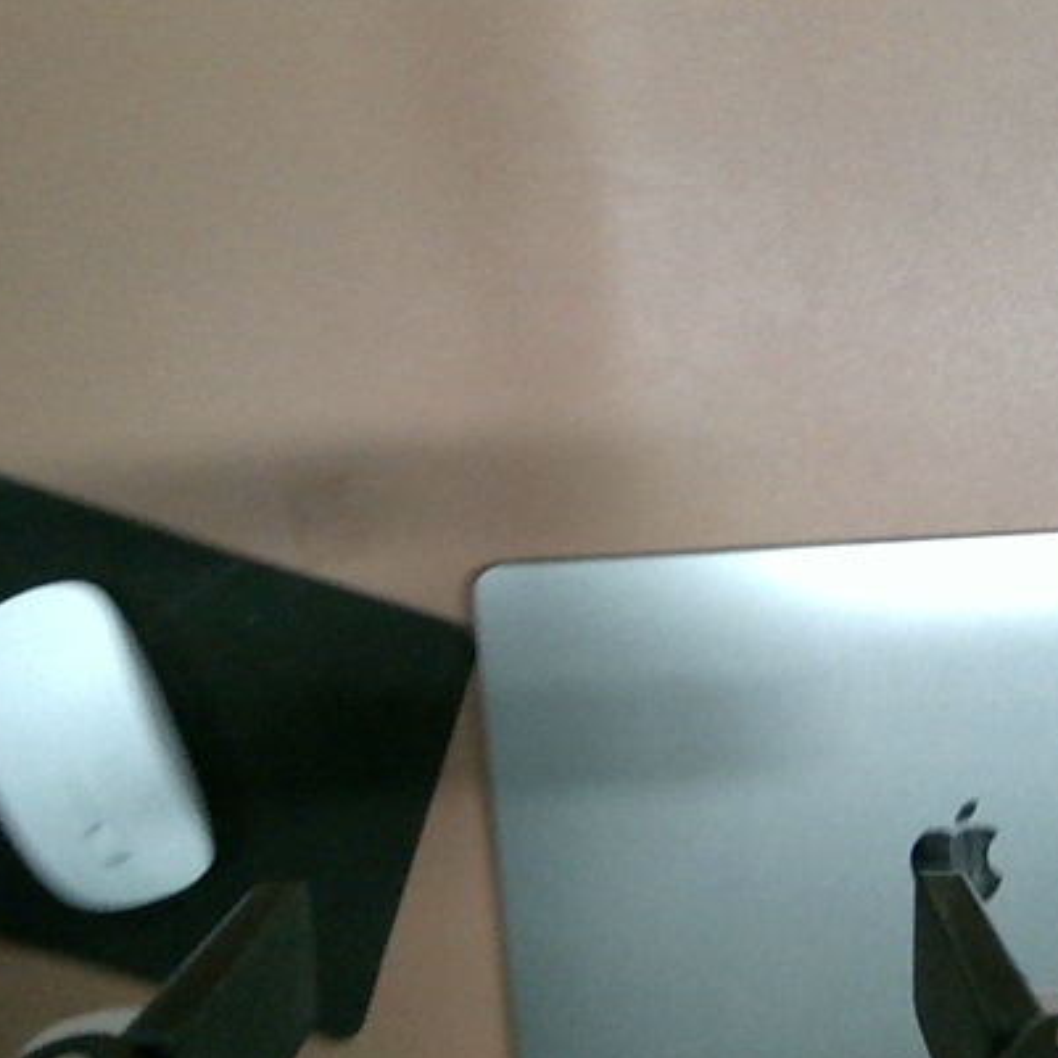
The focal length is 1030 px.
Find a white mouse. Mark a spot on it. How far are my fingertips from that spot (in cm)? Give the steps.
Where the fingertips would meet: at (619, 899), depth ≈ 16.4 cm
White mouse: at (83, 745), depth ≈ 32.6 cm
Forward = object depth - fingertip depth = 32.6 - 16.4 = 16.2 cm
Right of the fingertips ≈ -18.3 cm
Down from the fingertips ≈ 1.3 cm
Total distance = √(forward² + right² + down²) = √(16.2² + (-18.3)² + 1.3²) = 24.5 cm
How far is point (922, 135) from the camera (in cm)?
31.9
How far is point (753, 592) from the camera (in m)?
0.332
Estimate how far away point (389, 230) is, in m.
0.326
